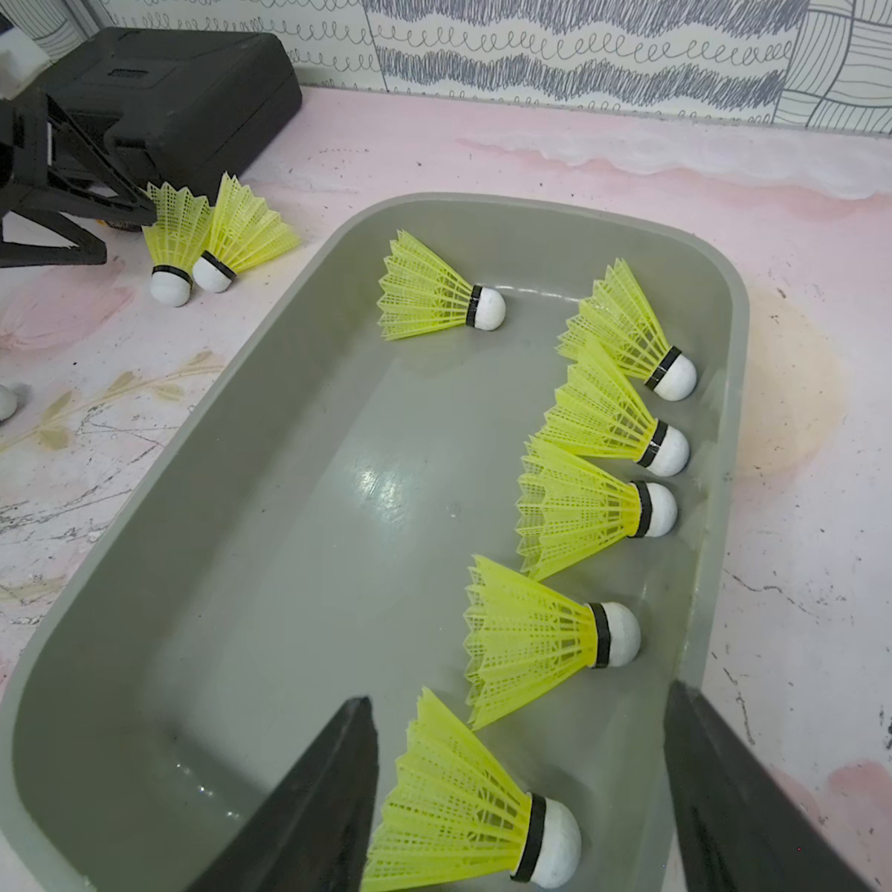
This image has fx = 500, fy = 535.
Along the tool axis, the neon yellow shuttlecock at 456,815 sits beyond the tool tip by 0.04 m.
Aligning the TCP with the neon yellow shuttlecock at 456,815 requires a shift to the left.
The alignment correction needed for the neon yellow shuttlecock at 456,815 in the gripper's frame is 0.02 m left and 0.10 m down.
